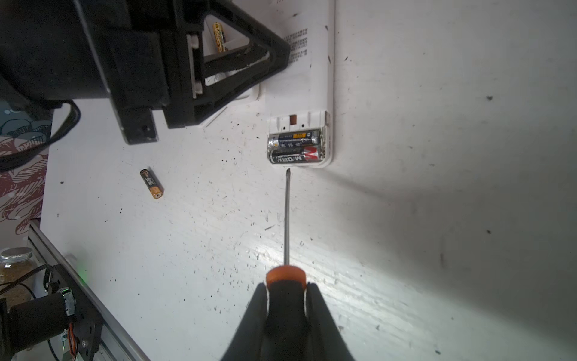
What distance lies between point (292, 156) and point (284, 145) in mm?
10

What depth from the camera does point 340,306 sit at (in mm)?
146

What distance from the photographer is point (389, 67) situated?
13.4cm

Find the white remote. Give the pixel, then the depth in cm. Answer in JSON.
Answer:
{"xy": [312, 78], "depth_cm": 14.1}

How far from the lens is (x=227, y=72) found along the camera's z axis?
0.164 m

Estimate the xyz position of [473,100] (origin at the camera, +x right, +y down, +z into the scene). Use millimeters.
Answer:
(104, -41, 113)

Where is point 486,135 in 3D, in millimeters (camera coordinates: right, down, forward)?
(109, -21, 110)

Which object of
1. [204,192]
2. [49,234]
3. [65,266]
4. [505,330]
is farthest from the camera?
[49,234]

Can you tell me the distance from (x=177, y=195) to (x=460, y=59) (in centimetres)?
26.9

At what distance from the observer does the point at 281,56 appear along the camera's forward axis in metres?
0.138

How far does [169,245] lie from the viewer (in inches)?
9.45

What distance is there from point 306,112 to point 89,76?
116mm

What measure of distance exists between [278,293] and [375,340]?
9.9 cm

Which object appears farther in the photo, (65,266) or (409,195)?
(65,266)

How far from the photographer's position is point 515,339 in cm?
10.3

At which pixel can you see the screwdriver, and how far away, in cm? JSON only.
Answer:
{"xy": [286, 219], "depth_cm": 14.6}

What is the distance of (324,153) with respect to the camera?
144mm

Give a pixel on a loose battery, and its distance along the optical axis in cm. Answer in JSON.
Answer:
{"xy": [151, 183], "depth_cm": 24.7}

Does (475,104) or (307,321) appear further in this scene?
(475,104)

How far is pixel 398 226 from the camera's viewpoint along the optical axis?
0.425 feet
